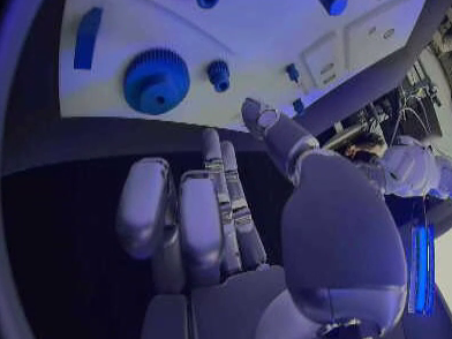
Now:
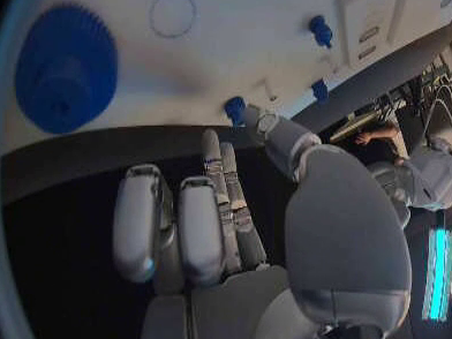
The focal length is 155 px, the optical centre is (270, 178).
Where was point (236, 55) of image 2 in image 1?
[244, 87]
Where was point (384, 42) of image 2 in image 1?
[343, 69]
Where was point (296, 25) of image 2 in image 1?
[278, 71]
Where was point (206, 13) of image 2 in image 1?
[233, 68]
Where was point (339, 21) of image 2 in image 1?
[304, 64]
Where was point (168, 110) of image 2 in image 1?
[201, 115]
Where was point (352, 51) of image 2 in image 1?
[317, 79]
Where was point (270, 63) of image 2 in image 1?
[263, 91]
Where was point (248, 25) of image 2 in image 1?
[252, 73]
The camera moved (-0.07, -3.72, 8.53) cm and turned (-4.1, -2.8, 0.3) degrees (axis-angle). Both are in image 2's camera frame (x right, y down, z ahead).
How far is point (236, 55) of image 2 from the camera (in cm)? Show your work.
Match in image 1: (244, 87)
Lens distortion: too large to triangulate
Estimated depth ≈ 9.7 cm
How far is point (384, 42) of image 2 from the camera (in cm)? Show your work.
Match in image 1: (343, 69)
Lens distortion: too large to triangulate
Estimated depth ≈ 13.6 cm
